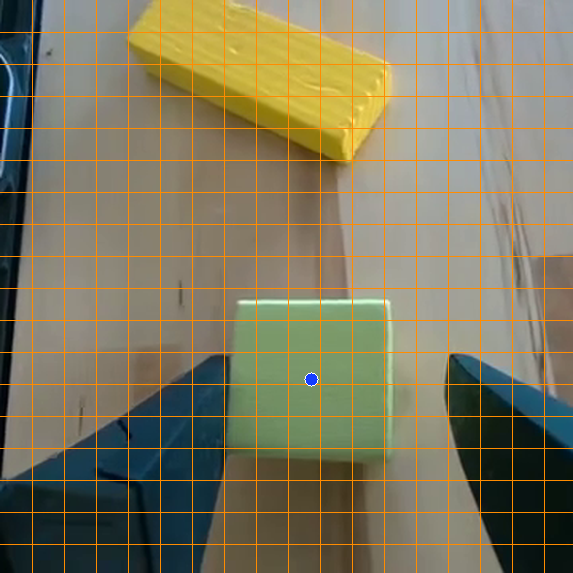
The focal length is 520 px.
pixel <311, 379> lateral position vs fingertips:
left: 8 millimeters
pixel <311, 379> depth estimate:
95 millimeters
